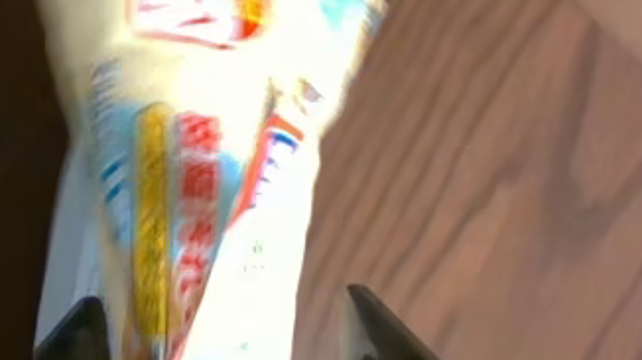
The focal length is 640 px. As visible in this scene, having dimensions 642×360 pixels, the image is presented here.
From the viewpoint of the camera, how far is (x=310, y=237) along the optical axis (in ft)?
0.724

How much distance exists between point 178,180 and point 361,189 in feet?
0.500

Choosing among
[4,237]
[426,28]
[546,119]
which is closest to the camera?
[4,237]

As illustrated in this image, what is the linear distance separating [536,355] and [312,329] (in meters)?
0.097

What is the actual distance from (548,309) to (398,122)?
96 mm

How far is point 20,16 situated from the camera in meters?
0.176

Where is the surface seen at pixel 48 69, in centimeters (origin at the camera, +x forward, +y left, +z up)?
(17.9, 8.1, 3.3)

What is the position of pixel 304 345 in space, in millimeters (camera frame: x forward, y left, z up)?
(218, 7, -54)

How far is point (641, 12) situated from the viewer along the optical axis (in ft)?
0.964

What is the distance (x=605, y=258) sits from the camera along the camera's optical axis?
29.0 cm

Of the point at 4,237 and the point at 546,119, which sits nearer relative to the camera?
the point at 4,237

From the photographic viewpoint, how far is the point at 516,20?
27.8 cm

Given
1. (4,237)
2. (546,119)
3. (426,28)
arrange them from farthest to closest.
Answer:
(546,119), (426,28), (4,237)

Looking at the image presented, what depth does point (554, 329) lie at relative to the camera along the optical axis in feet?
0.892

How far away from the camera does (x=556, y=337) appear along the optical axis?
272mm

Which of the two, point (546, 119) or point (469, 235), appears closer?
point (469, 235)

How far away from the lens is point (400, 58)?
0.806ft

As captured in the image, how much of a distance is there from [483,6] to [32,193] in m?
0.191

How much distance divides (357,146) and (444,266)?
56mm

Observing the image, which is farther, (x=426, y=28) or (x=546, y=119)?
(x=546, y=119)

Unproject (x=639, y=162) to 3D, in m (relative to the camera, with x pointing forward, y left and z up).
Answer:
(0.307, -0.137, 0.009)

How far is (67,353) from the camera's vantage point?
7.4 cm

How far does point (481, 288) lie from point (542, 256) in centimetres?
3.4
